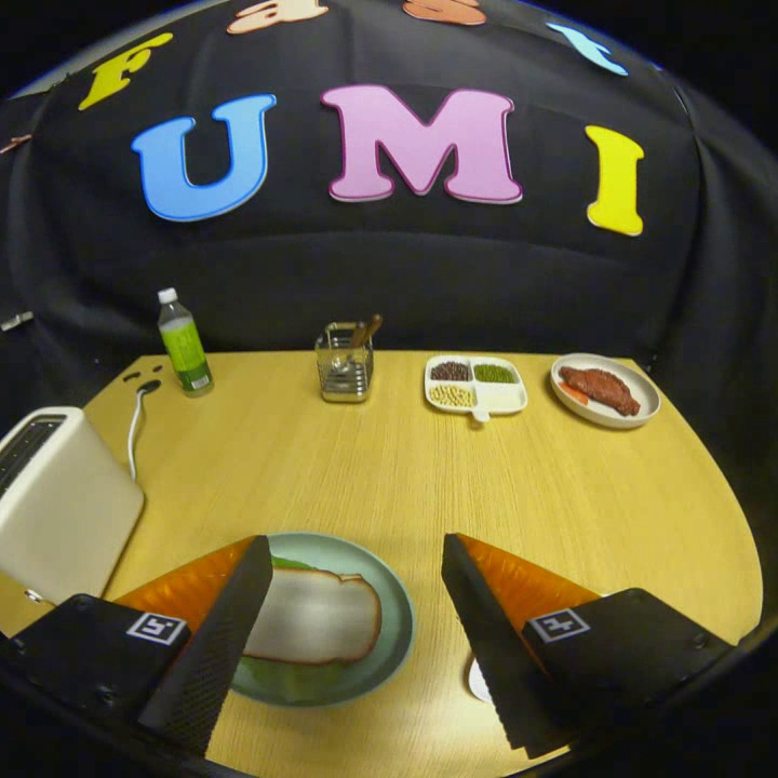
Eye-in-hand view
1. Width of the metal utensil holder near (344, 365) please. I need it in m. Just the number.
0.08
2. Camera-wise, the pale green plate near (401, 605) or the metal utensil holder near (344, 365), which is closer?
pale green plate
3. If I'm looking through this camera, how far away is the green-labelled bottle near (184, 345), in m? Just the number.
0.54
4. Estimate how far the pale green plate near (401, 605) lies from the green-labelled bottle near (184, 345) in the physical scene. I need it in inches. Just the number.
21
